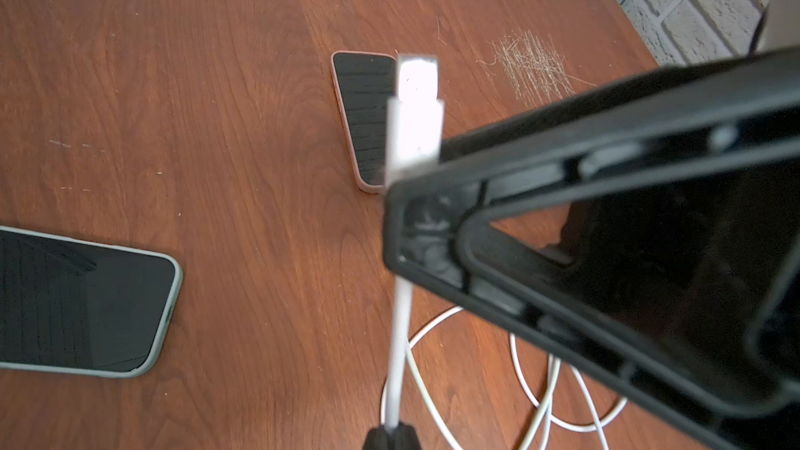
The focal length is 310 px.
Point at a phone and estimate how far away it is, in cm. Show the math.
Location: (62, 305)
Opposite edges: (58, 372), (68, 238)
Size in the image = sqrt((68 - 58)^2 + (372 - 238)^2) = 134 px
Actual size ≈ 7.7 cm
Depth = focal length * actual size / size in the image = 310 * 7.7 / 134 = 17.8 cm
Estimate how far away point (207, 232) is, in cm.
23.0
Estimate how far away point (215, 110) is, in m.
0.265
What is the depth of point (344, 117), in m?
0.294
